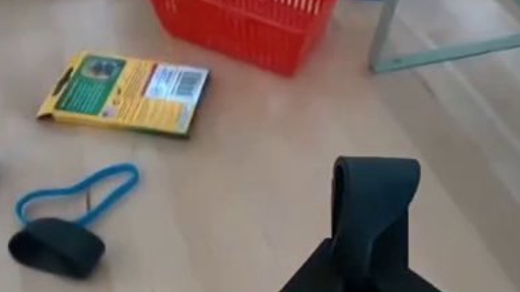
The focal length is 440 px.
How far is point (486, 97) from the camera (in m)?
0.392
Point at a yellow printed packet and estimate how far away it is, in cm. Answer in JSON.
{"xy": [125, 88], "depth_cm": 33.0}
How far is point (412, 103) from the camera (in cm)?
37.4
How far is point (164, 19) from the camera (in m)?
0.372
